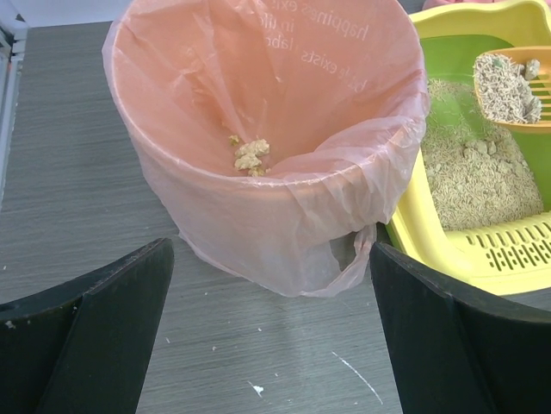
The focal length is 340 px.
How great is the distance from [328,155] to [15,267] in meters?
0.436

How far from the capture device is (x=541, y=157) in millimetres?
470

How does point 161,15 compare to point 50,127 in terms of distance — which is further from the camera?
point 50,127

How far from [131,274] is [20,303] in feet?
0.103

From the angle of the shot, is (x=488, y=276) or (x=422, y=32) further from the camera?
(x=422, y=32)

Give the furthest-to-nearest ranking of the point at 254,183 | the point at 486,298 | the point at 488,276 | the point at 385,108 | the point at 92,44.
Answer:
the point at 92,44 > the point at 488,276 > the point at 385,108 > the point at 254,183 > the point at 486,298

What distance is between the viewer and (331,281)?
1.212 feet

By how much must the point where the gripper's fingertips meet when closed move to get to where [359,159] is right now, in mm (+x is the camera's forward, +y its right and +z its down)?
(65, 56, -48)

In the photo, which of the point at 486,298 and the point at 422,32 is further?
the point at 422,32

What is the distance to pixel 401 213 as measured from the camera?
1.230ft

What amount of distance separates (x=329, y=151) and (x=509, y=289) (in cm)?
27.1

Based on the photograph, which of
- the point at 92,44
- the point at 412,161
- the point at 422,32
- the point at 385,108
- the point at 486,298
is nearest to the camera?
the point at 486,298

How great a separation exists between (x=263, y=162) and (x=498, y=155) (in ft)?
1.141

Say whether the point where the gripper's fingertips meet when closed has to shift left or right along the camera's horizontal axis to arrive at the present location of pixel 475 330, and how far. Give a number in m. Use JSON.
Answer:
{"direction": "right", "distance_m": 0.046}

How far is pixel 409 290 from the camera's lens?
107 millimetres

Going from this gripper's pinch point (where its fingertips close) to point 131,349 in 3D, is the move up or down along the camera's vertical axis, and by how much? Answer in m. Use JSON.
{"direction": "down", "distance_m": 0.028}

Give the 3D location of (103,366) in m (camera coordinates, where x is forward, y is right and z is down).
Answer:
(0.089, -0.046, 0.042)

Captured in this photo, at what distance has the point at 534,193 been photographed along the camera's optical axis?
0.475 meters

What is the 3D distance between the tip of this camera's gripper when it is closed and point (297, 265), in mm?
149

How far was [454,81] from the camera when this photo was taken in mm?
544

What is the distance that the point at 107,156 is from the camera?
19.14 inches

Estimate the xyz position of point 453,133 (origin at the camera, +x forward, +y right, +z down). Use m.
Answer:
(0.504, 0.268, -0.113)

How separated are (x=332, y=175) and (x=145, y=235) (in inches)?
12.60

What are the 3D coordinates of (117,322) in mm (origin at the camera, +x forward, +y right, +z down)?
(96, -46, 33)

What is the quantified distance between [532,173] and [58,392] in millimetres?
595

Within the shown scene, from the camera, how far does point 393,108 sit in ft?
0.802

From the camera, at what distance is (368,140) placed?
0.222m
